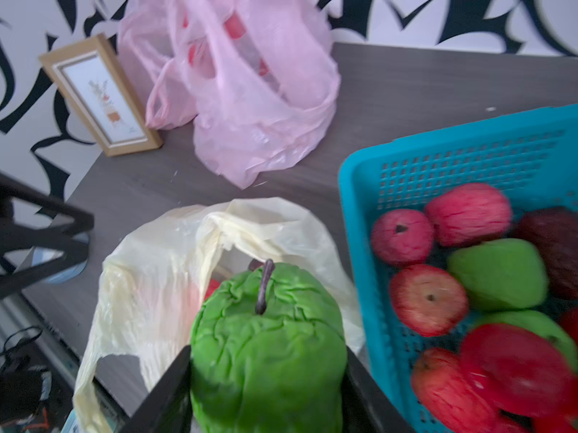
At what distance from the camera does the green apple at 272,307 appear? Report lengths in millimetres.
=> ~85 millimetres.
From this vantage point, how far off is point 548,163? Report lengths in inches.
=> ~10.2 inches.
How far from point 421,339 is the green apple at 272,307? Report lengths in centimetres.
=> ~27.0 centimetres.
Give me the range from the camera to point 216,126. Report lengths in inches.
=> ~14.1 inches.
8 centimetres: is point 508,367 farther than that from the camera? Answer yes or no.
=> Yes.
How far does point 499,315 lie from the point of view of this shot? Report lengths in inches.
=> ~9.2 inches.
